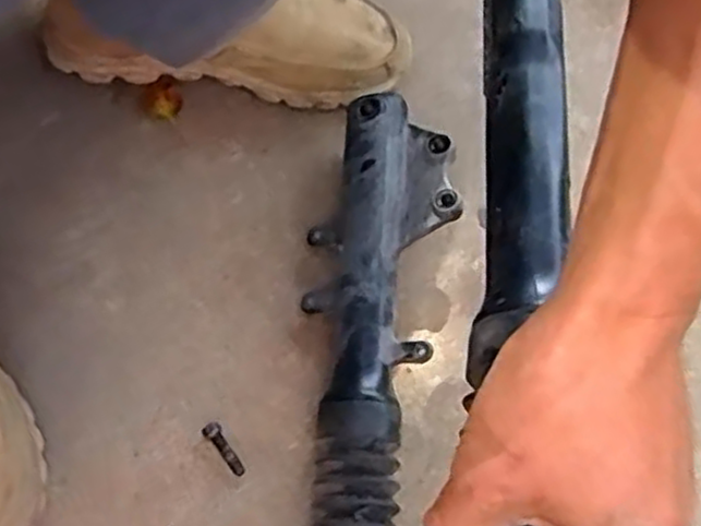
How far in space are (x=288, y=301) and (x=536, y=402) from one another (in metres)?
0.306

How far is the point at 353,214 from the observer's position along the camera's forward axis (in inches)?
20.69

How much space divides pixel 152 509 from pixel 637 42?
379 millimetres

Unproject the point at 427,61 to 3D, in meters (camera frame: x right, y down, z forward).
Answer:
(0.062, -0.163, 0.652)

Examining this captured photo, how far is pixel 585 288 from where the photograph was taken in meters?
0.252

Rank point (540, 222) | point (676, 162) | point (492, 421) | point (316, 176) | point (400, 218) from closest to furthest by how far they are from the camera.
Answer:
point (676, 162) → point (492, 421) → point (540, 222) → point (400, 218) → point (316, 176)

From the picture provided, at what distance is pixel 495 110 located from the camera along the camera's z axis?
15.07 inches

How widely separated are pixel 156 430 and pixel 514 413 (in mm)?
301

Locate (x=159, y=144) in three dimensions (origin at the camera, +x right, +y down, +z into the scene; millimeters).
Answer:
(-147, -90, 603)

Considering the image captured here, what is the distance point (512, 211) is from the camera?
348mm

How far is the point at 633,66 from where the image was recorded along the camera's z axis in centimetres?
25.6

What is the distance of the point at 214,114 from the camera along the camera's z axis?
0.616m

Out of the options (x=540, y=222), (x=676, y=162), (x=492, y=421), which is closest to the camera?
(x=676, y=162)

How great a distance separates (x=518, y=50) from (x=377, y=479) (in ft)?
0.782

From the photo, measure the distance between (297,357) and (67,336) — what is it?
15.6 centimetres

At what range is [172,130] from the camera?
606mm

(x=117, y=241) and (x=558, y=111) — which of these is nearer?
(x=558, y=111)

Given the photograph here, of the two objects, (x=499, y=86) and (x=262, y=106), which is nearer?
(x=499, y=86)

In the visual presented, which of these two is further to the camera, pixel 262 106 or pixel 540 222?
pixel 262 106

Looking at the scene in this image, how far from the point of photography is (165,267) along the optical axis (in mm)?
557

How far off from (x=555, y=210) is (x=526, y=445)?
0.428 ft

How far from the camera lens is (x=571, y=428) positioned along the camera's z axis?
0.252m

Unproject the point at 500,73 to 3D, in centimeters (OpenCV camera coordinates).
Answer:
(7.1, -9.0, 38.2)
